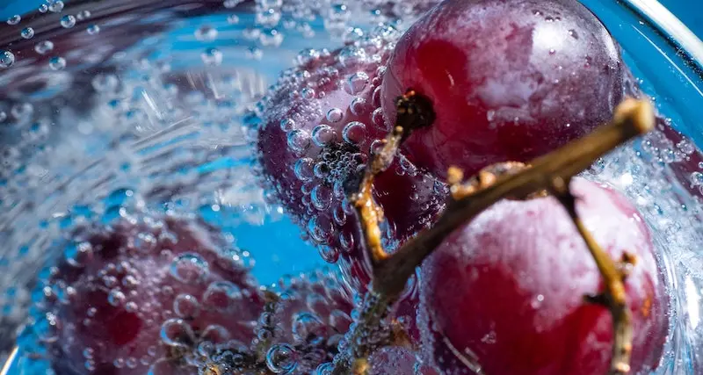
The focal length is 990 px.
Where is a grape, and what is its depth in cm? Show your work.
Pixel: (339, 152)
Edges: (311, 50), (367, 280)
Span in pixels = sqrt((367 - 311)^2 + (280 - 50)^2) = 237 px
Physical span: about 2.2 cm
Distance from the camera = focal length * physical span / span in pixels = 990 * 2.2 / 237 = 9.2 cm
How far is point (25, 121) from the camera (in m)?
0.12
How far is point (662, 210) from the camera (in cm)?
9.8
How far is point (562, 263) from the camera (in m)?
0.07
